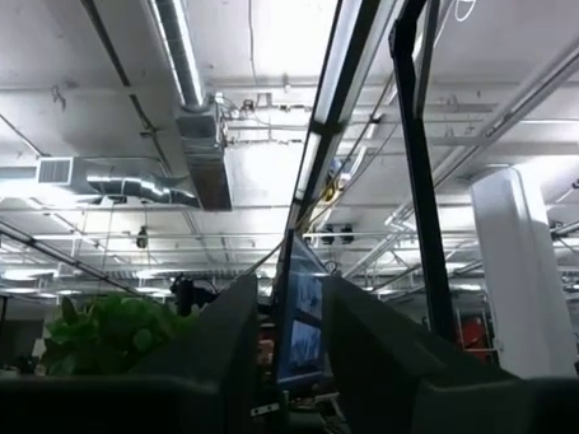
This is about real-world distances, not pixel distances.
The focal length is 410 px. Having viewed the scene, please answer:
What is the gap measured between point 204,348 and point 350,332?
0.03 m

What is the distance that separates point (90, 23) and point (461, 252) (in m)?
4.89

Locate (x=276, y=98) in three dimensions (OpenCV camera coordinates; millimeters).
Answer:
(-100, -878, 3069)

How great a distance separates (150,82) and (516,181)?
348.0 cm

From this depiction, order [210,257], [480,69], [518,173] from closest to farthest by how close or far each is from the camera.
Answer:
[480,69] → [518,173] → [210,257]

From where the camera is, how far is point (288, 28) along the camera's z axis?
2.50 metres

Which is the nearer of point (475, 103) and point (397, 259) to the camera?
point (475, 103)

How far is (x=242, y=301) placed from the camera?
86mm

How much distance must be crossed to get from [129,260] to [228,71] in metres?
3.41

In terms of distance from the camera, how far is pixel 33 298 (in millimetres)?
4895

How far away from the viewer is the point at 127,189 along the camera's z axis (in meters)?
3.72

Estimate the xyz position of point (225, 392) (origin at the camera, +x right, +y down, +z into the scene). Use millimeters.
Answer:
(-9, 25, 57)

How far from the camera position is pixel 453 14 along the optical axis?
257.5 cm

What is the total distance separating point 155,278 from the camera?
5495mm

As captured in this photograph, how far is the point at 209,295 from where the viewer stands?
4.228 ft

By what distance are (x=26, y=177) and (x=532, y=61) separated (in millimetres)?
4102

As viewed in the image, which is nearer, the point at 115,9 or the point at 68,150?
the point at 115,9

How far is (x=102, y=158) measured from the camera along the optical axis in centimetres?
372.3

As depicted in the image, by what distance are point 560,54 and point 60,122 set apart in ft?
12.11

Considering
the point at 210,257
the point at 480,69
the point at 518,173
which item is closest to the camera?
the point at 480,69

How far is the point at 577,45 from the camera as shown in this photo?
2.80 meters

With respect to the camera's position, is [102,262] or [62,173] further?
[102,262]

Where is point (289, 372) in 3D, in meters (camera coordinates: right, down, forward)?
(-0.002, 0.459, 1.217)
